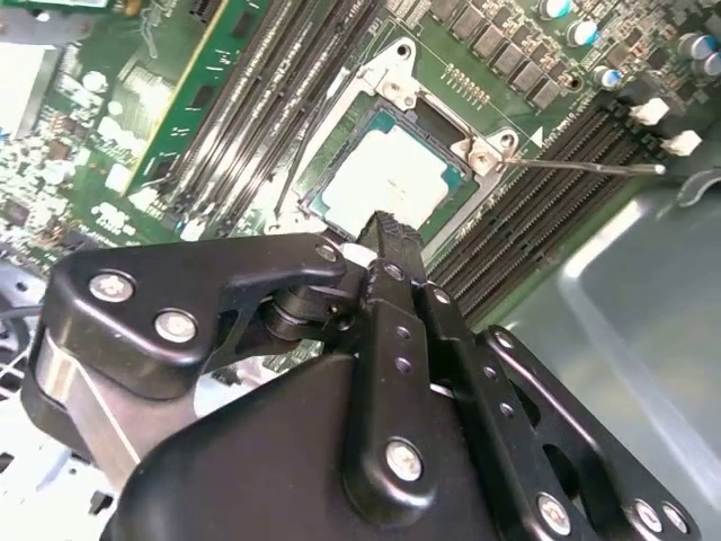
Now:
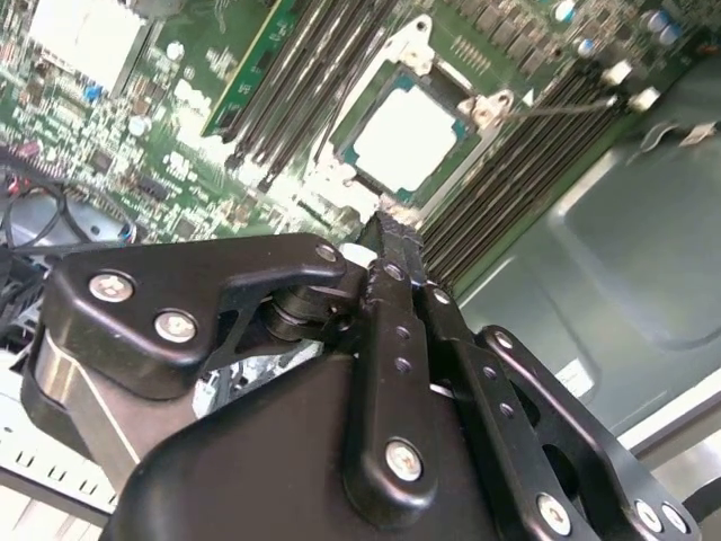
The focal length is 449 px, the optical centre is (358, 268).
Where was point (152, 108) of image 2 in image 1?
[73, 150]
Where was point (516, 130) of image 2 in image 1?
[521, 176]
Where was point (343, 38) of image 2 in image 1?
[305, 66]
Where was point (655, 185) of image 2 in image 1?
[699, 254]
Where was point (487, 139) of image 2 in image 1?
[486, 186]
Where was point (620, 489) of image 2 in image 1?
on the gripper
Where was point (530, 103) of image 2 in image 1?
[539, 142]
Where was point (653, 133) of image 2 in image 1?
[694, 183]
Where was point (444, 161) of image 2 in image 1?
[434, 212]
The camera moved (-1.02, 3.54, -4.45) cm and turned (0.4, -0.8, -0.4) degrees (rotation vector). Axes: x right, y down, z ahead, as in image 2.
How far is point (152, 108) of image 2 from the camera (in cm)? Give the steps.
In image 1: (73, 150)
Lens distortion: small
With the camera's turn undone = (73, 150) rotated by (-0.4, 0.8, 0.4) degrees = (83, 152)
Disparity in x = 83 - 152 = -69 px
Pixels from centre = 83 - 358 = -275 px
Depth = (focal length * move right - pixels from centre * move ahead) / disparity = (449 * (-1.02) - (-275) * (-4.45)) / (-69) = (-457.98 - 1223.75) / (-69) = -1681.73 / (-69) = 24.4 cm
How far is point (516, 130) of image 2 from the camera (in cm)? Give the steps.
In image 1: (521, 176)
Lens distortion: small
With the camera's turn undone = (521, 176) rotated by (-0.4, 0.8, 0.4) degrees = (529, 180)
Disparity in y = 180 - 130 = 50 px
Pixels from centre = 180 - 268 = -88 px
Depth = (focal length * move down - pixels from centre * move ahead) / disparity = (449 * 3.54 - (-88) * (-4.45)) / 50 = (1589.46 - 391.6) / 50 = 1197.86 / 50 = 24.0 cm
